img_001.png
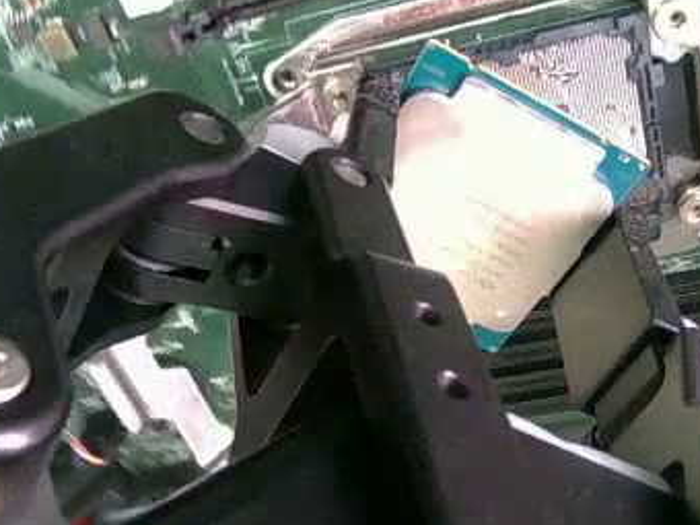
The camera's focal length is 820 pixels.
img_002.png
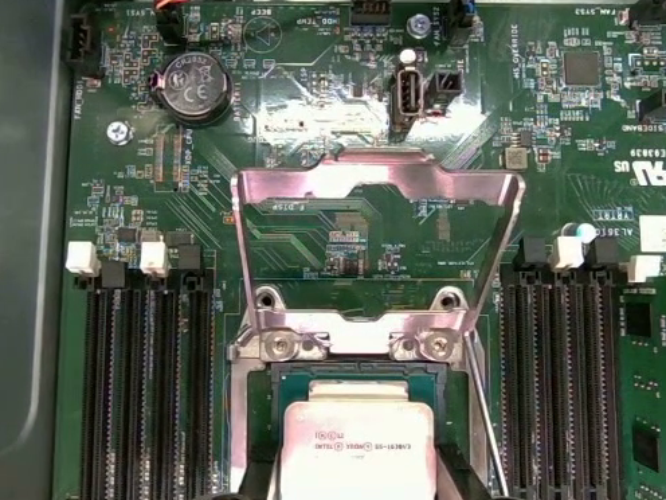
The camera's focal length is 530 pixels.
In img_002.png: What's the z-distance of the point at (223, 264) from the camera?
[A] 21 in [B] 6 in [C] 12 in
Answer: [B]
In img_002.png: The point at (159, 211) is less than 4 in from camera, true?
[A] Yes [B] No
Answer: [B]
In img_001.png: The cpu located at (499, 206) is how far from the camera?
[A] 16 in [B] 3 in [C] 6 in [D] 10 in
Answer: [C]
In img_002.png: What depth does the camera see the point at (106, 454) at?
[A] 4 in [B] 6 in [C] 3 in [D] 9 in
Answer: [B]
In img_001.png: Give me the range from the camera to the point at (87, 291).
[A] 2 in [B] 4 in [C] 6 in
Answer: [B]
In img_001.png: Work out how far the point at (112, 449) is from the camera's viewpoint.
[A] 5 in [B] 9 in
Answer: [B]
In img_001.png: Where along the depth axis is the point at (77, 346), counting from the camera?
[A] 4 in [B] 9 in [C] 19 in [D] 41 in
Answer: [A]
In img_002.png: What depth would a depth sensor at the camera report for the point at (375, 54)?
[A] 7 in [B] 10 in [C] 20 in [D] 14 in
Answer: [A]
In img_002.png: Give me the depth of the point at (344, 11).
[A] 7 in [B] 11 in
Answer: [A]
